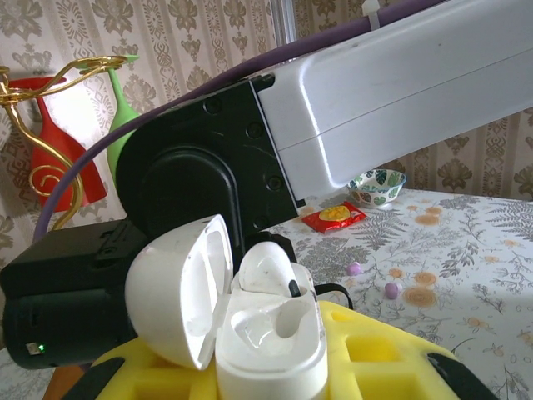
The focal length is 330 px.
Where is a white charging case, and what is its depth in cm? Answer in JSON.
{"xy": [271, 332], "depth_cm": 6.1}
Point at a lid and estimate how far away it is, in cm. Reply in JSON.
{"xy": [179, 287], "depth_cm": 5.3}
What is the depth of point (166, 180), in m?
0.113
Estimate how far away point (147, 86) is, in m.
0.592
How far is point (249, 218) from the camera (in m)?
0.133
